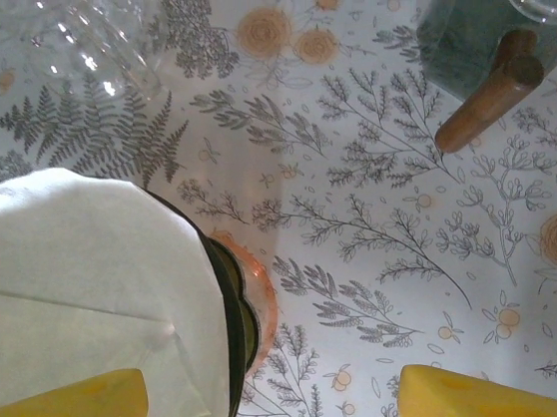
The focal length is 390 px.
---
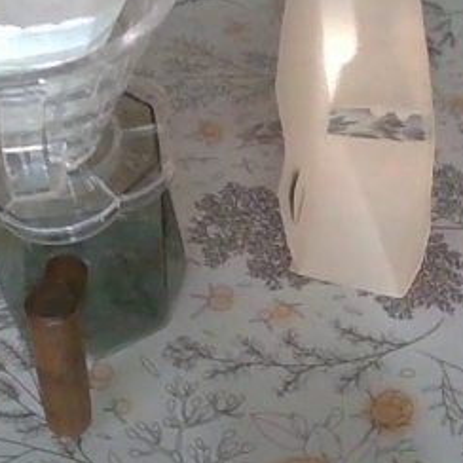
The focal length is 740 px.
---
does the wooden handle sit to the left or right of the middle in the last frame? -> Left
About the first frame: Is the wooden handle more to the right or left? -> Right
